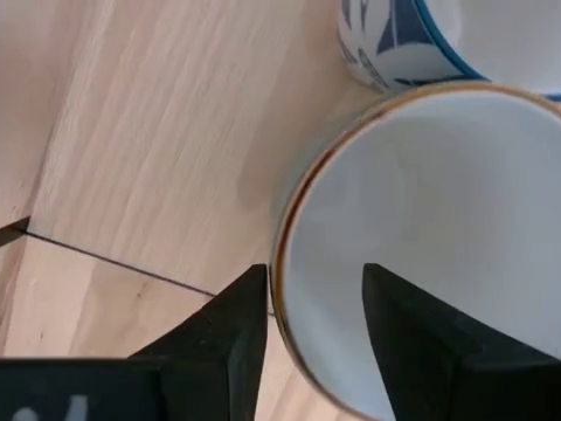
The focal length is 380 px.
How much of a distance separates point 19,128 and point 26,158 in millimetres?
19

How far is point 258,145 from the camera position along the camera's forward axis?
0.689ft

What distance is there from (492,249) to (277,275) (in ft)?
0.29

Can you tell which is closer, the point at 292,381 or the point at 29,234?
the point at 29,234

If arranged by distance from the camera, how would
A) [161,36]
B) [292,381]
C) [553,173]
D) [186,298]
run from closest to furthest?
[553,173] → [161,36] → [186,298] → [292,381]

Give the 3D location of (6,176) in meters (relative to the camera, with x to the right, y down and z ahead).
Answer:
(-0.174, -0.022, 0.239)

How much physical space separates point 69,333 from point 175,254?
0.386 feet

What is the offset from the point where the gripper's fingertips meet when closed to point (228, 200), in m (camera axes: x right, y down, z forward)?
(-0.041, -0.025, 0.105)

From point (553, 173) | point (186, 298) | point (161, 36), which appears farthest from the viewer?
point (186, 298)

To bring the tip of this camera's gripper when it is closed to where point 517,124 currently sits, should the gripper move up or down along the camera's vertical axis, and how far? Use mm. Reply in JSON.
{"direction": "up", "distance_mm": 44}

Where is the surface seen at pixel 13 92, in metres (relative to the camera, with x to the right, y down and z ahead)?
(-0.163, -0.072, 0.230)

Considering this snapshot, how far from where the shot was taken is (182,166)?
0.681 ft

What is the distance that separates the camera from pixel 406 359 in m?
0.08

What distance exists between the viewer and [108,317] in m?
0.26

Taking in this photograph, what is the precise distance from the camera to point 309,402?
29.3cm

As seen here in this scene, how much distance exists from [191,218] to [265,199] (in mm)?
43

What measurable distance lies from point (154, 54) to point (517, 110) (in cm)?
16.8

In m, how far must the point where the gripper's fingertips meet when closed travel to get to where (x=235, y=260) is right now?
0.12

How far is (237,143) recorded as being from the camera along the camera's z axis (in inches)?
8.20

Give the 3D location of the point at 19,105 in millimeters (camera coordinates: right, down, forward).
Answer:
(-161, -64, 232)

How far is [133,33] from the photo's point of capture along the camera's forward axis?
7.56 inches

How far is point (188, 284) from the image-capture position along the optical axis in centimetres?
22.3

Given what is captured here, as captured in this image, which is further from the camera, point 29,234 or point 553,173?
point 29,234

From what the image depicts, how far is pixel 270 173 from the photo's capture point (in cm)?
21.4

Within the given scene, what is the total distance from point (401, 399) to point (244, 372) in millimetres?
34

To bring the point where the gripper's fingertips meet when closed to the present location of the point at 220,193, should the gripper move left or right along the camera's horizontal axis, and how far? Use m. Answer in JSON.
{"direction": "left", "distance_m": 0.045}

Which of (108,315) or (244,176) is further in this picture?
(108,315)
